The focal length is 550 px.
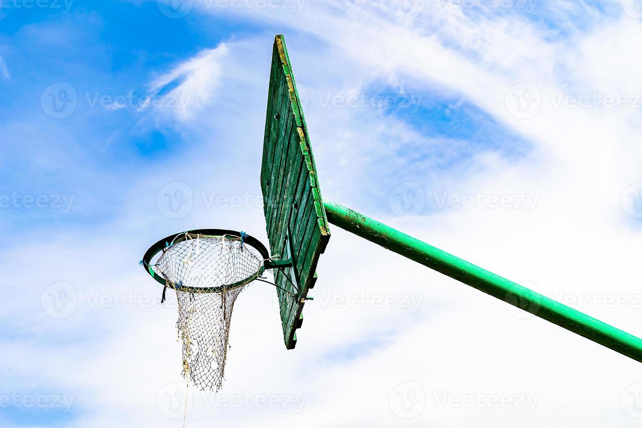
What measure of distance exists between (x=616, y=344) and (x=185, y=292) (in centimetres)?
398

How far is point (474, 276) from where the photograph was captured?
4.41 m

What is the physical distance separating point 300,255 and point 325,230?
2.63 feet

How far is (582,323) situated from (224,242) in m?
3.38

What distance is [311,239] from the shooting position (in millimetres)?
4469

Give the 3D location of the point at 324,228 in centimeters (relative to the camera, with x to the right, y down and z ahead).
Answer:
(3, 11, 416)

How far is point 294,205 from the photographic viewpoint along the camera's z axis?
5117mm

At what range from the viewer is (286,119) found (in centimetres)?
503

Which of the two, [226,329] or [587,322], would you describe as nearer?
[587,322]

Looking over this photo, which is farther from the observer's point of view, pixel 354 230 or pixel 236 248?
pixel 236 248

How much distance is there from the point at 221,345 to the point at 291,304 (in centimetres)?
80

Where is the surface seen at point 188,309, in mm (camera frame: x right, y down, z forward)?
(-1324, 958, 5477)

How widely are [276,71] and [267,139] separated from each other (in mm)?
1075

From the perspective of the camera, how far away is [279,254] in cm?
593

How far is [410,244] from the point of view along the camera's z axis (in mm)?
4418

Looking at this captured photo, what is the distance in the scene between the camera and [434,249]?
4449 mm

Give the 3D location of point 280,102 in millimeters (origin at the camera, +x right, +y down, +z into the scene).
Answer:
(-386, -1062, 5238)

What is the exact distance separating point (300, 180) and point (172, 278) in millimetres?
1742

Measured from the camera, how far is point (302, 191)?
4.74 m

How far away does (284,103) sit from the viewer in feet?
16.6
